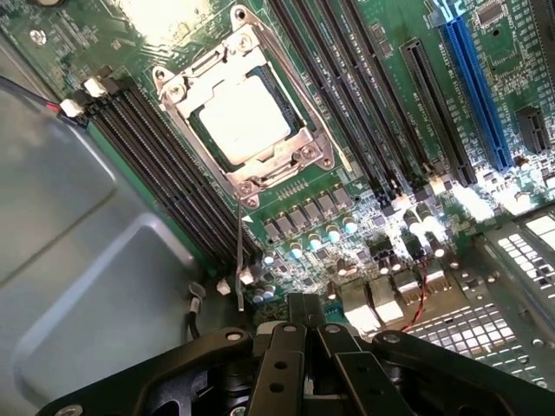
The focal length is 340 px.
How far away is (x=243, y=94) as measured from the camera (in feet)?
0.616

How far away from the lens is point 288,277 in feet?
0.837

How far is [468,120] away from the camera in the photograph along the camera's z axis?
0.192m

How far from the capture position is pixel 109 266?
0.617 feet

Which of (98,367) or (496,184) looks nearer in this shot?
(98,367)

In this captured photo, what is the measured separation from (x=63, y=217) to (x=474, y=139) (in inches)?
9.07

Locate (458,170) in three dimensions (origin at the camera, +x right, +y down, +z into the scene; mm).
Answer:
(105, -24, 195)

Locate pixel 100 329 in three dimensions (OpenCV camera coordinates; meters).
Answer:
(-0.086, 0.057, 0.164)

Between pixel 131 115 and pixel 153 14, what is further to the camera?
pixel 131 115

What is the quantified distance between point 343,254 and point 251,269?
66 mm

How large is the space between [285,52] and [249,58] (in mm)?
20

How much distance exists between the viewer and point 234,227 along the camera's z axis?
0.767 feet

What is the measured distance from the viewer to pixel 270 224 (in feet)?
0.740

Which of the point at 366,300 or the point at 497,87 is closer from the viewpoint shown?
the point at 497,87

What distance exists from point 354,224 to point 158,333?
0.446 feet

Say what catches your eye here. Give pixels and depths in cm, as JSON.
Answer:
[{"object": "motherboard", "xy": [381, 130], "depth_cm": 19.7}, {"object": "cpu", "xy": [244, 117], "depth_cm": 19.3}]

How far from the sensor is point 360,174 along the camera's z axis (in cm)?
21.2

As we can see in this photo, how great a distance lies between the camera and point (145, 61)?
0.627 feet
